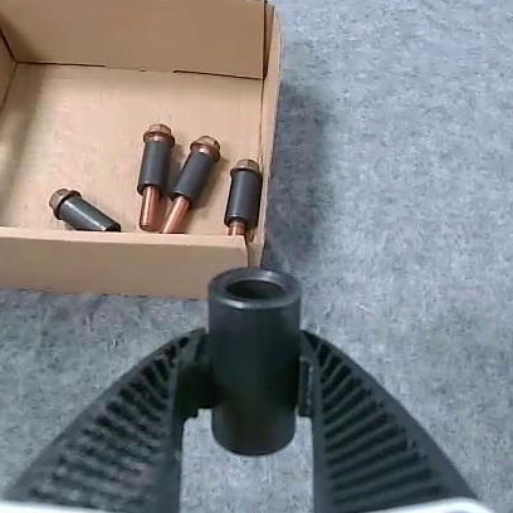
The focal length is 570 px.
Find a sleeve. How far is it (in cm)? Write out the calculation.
Position in the image: (253, 338)
Opposite edges: (253, 268), (253, 455)
Size in pixels = 455 − 268 = 187 px
Real size ≈ 4.4 cm
Depth = focal length × real size / size in pixels = 570 × 4.4 / 187 = 13.4 cm
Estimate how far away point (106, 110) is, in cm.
39.6
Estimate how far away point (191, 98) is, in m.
0.400
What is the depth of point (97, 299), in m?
0.330
